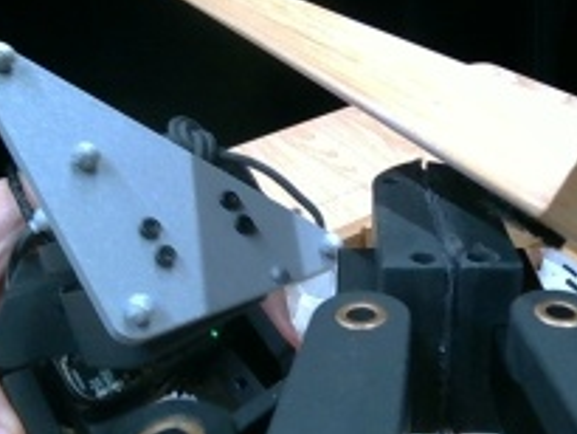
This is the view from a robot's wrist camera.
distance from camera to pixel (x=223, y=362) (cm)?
approximately 19 centimetres
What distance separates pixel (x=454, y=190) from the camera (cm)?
approximately 10 centimetres
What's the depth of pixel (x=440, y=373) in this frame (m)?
approximately 0.08 metres
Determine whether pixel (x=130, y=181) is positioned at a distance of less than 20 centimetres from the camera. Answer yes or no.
yes
